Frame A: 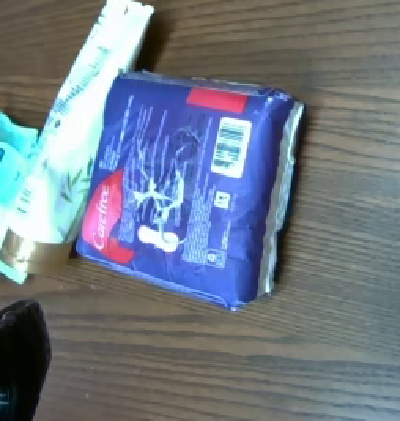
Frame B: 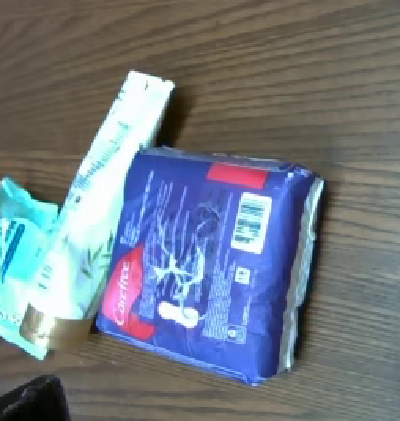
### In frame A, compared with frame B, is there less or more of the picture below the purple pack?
more

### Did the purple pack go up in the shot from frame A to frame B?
no

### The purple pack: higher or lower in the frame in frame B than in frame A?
lower

